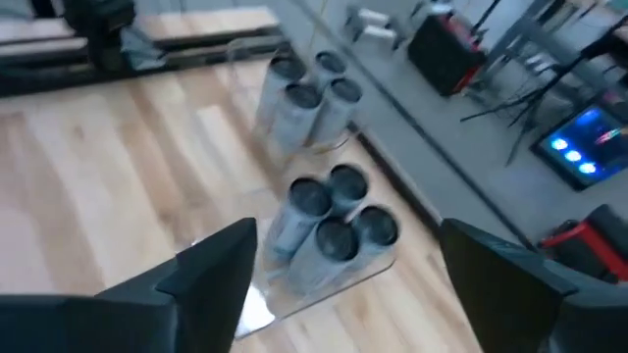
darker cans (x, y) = (329, 221)
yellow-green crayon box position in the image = no yellow-green crayon box in view
